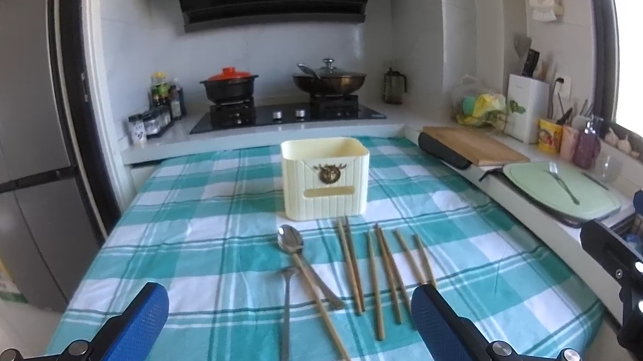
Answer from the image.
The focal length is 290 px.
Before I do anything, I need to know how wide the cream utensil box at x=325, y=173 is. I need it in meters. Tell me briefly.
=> The cream utensil box at x=325, y=173 measures 0.160m across.
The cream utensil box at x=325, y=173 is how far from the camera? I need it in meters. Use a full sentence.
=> From the look of it, the cream utensil box at x=325, y=173 is 0.516m from the camera.
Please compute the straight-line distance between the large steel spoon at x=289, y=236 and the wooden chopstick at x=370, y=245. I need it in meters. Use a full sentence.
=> The actual distance between the large steel spoon at x=289, y=236 and the wooden chopstick at x=370, y=245 is close to 0.138m.
